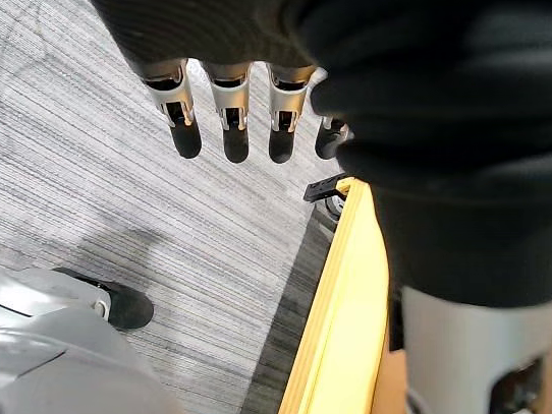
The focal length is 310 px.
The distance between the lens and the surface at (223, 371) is 61.7 cm.
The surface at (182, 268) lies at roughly 60.3 cm from the camera.
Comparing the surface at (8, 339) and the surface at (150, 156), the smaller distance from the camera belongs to the surface at (8, 339).
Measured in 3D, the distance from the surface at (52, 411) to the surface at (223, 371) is 56.6 cm.
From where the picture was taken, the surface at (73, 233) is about 50.9 cm away.
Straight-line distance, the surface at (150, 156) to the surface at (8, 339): 49.2 cm.
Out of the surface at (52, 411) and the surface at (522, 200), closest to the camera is the surface at (522, 200).
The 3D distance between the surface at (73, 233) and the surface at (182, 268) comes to 19.9 cm.
